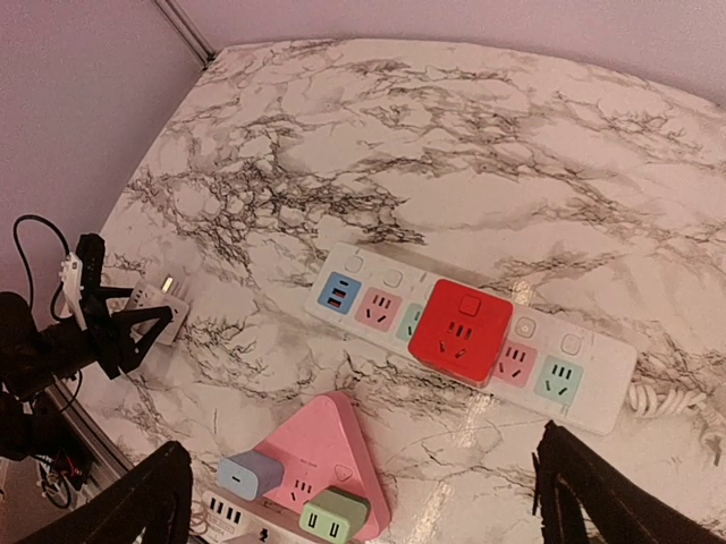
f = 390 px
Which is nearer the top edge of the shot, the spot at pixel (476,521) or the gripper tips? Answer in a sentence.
The gripper tips are closer to the top edge than the spot at pixel (476,521).
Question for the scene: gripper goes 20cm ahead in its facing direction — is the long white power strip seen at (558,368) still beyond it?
No
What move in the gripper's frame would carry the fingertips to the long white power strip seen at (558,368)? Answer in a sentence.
The gripper should go 16.3cm to the right, 10.5cm down and 15.2cm forward.
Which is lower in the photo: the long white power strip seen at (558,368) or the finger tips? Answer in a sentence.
The finger tips are lower in the photo.
